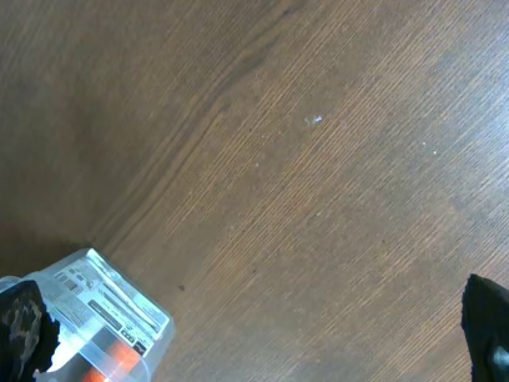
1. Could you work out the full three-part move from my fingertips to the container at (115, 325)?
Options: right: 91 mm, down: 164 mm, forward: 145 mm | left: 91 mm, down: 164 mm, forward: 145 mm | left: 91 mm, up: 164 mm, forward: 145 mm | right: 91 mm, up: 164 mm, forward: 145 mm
left: 91 mm, down: 164 mm, forward: 145 mm
